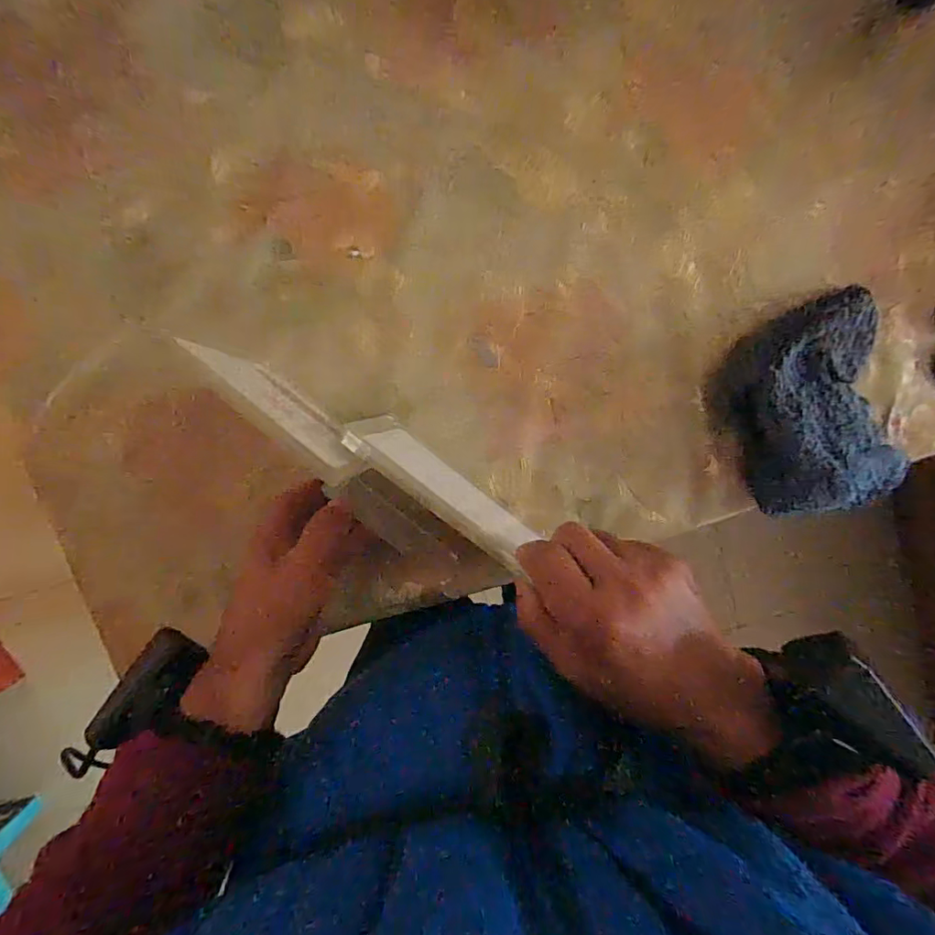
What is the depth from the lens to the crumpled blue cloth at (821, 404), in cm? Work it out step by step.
Opposite edges: (807, 302), (849, 510)
Physical span across the line of sight ~ 16.4 cm
Span in the image = sqrt((849 - 807)**2 + (510 - 302)**2) = 212 px
Focal length ~ 520 px
Depth = focal length * physical span / span in the image = 520 * 16.4 / 212 = 40.2 cm
